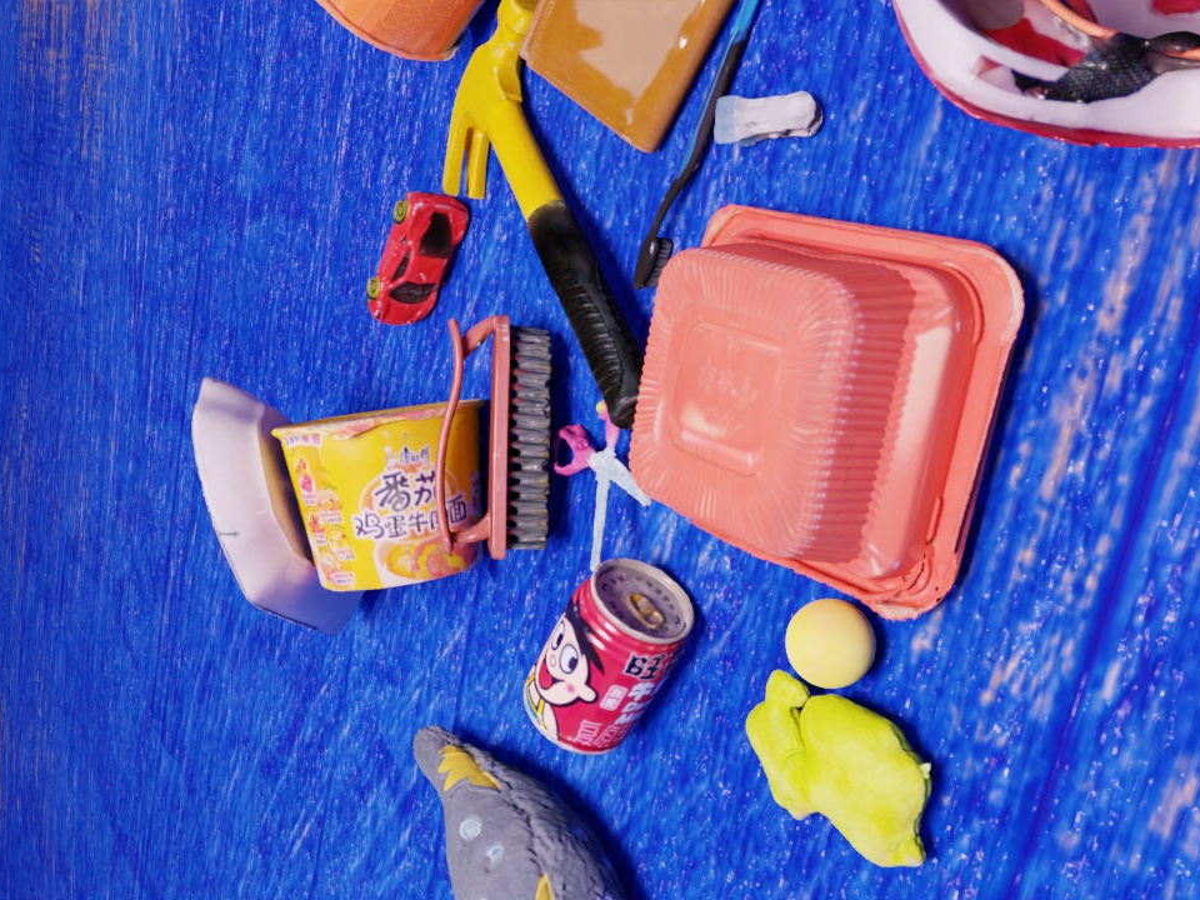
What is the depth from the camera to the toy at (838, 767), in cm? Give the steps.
Opposite edges: (748, 714), (922, 815)
True span across the line of sight ≈ 9.2 cm
Apparent span = sqrt((922 - 748)^2 + (815 - 714)^2) = 201 px
Focal length ≈ 1150 px
Depth = focal length * true span / apparent span = 1150 * 9.2 / 201 = 52.6 cm
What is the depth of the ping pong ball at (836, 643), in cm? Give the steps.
Opposite edges: (784, 643), (876, 643)
True span across the line of sight ≈ 4.2 cm
Apparent span = 876 - 784 = 92 px
Depth = focal length * true span / apparent span = 1150 * 4.2 / 92 = 52.5 cm
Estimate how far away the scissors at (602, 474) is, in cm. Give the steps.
Opposite edges: (602, 400), (591, 568)
True span across the line of sight ≈ 9.6 cm
Apparent span = sqrt((602 - 591)^2 + (568 - 400)^2) = 168 px
Depth = focal length * true span / apparent span = 1150 * 9.6 / 168 = 65.7 cm
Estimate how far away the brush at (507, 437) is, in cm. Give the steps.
Opposite edges: (496, 316), (493, 558)
True span across the line of sight ≈ 14.7 cm
Apparent span = sqrt((496 - 493)^2 + (558 - 316)^2) = 242 px
Depth = focal length * true span / apparent span = 1150 * 14.7 / 242 = 69.9 cm
